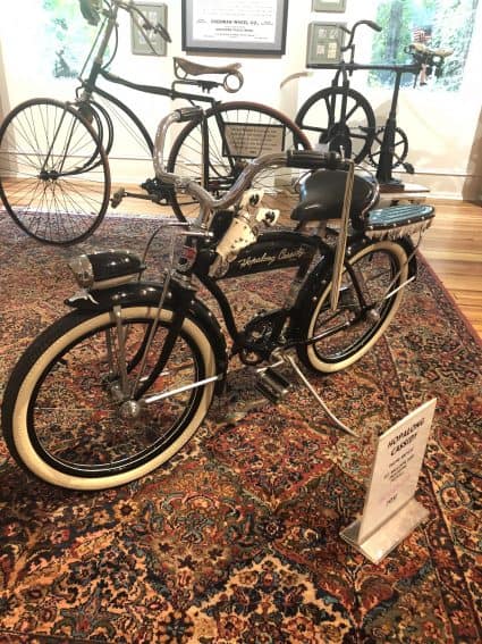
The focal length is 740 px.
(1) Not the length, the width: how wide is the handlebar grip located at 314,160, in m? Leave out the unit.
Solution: 0.04
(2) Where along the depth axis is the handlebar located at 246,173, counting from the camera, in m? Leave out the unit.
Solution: 1.59
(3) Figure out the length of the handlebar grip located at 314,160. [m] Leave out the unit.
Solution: 0.13
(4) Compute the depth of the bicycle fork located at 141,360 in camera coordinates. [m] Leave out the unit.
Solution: 1.94
